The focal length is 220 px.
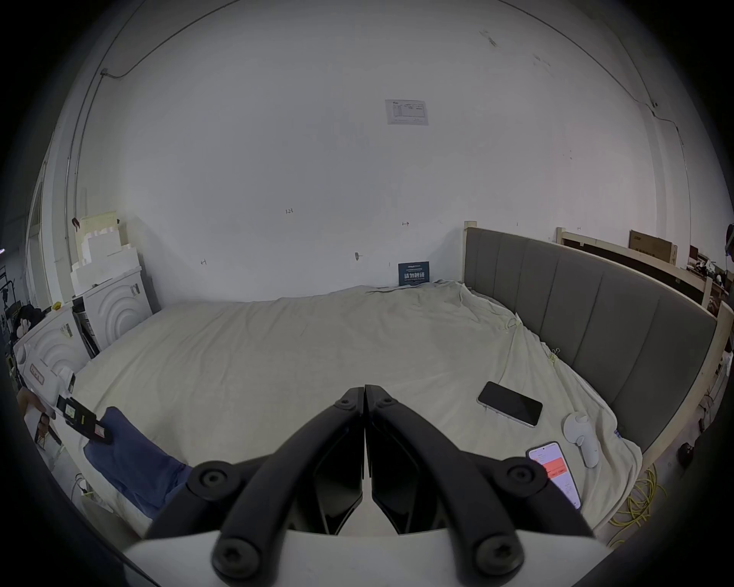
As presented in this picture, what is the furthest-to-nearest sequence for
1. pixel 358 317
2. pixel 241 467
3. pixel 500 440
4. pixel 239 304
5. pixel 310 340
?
pixel 239 304
pixel 358 317
pixel 310 340
pixel 500 440
pixel 241 467

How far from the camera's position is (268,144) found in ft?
2.98

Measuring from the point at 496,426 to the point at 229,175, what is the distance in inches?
60.06

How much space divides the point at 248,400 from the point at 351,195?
99.6 centimetres

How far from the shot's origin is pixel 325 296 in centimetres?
111.3

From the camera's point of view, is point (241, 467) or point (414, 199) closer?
point (241, 467)

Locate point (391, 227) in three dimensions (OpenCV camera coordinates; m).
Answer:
(0.125, -0.349, 1.108)

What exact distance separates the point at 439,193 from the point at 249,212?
1.04 m

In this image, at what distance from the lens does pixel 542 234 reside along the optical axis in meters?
1.13

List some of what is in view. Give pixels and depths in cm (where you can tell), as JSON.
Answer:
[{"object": "dark phone", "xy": [509, 402], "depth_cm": 37.3}, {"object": "shirt", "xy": [131, 461]}, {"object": "lit phone", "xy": [555, 473]}, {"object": "grey padded headboard", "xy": [595, 318]}]

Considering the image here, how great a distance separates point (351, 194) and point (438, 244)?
0.54 metres

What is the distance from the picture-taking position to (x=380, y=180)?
1020 mm

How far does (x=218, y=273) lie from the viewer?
44.91 inches

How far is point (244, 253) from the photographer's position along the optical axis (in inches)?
43.81

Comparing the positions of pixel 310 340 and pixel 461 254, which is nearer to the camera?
pixel 310 340

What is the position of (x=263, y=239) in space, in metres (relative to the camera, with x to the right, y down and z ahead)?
(-0.576, -0.301, 1.093)

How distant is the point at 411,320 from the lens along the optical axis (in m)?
0.76

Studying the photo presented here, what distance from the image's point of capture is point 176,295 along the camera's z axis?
3.859ft
